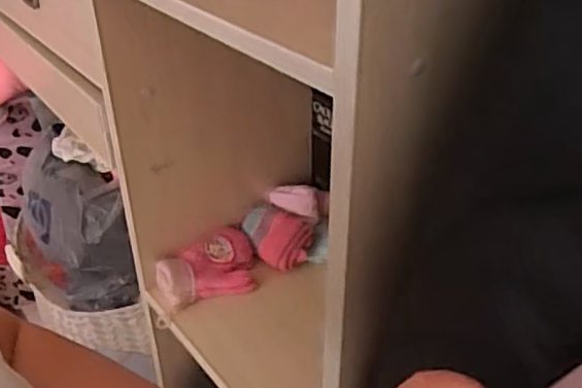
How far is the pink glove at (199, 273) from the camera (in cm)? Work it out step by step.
Edges: (155, 281), (255, 255)
True size ≈ 16.2 cm
Size in the image = √((255 − 155)² + (281 − 255)²) = 103 px
Focal length ≈ 630 px
Distance = focal length × true size ÷ size in the image = 630 × 16.2 ÷ 103 = 99.1 cm
